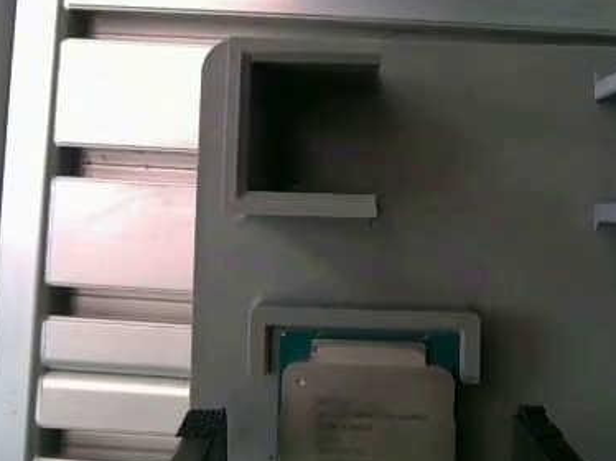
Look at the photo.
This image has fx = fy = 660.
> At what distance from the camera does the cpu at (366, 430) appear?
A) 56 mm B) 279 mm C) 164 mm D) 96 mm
C)
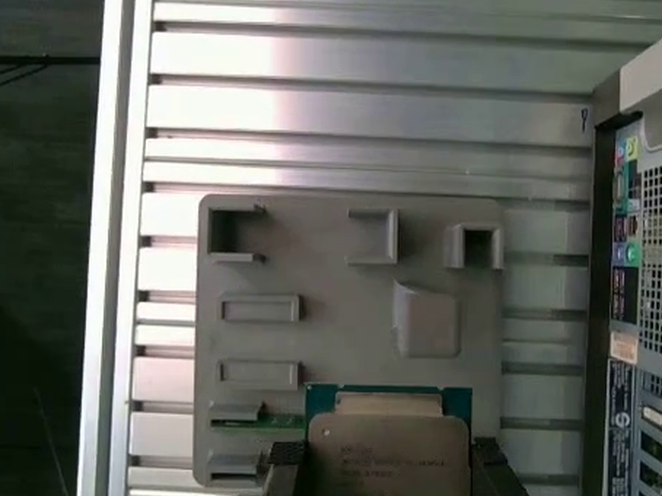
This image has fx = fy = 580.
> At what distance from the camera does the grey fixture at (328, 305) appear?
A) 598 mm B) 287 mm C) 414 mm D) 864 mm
C)
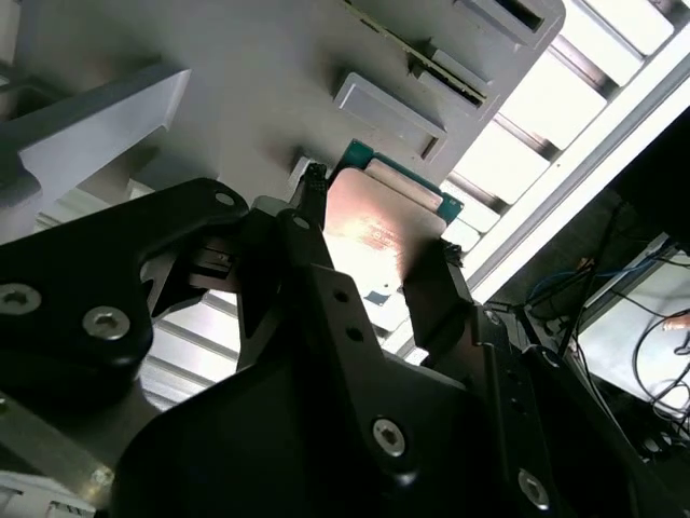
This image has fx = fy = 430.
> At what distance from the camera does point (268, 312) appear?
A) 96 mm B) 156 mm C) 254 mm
A)
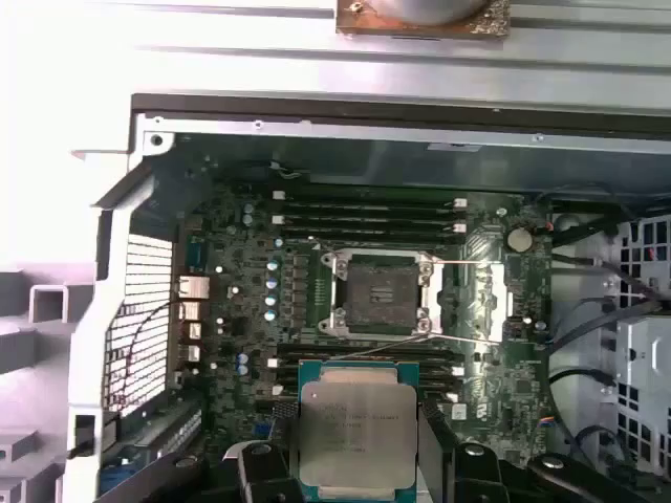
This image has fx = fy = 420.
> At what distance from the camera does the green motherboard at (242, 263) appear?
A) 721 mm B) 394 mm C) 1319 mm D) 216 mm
B)
